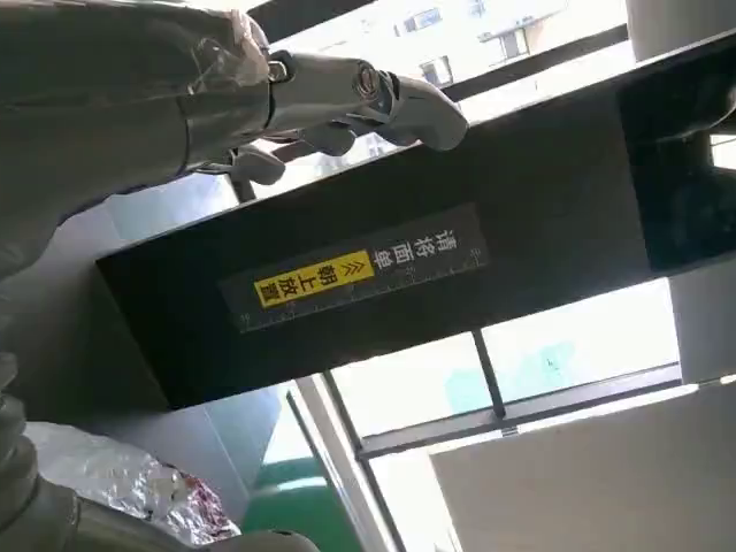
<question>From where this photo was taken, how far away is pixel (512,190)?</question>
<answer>33.6 cm</answer>
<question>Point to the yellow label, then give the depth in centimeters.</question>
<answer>(315,280), 36.0 cm</answer>
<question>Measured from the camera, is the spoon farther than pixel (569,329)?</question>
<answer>not in view</answer>
